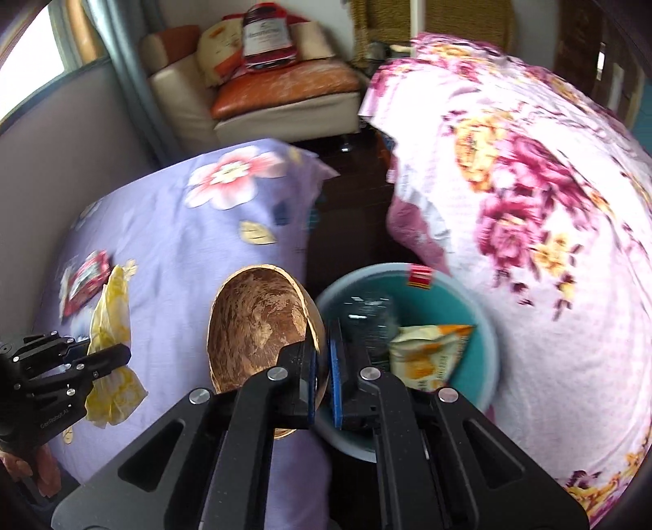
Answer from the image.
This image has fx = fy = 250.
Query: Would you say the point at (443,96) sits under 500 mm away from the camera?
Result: Yes.
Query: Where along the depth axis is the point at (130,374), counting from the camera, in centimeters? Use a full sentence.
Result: Relative to the camera, the point at (130,374) sits at a depth of 13.6 cm.
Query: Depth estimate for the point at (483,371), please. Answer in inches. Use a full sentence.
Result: The camera is separated from the point at (483,371) by 9.0 in.
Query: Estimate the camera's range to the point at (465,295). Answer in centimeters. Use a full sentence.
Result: The camera is separated from the point at (465,295) by 26.9 cm.
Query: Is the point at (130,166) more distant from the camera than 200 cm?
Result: No.
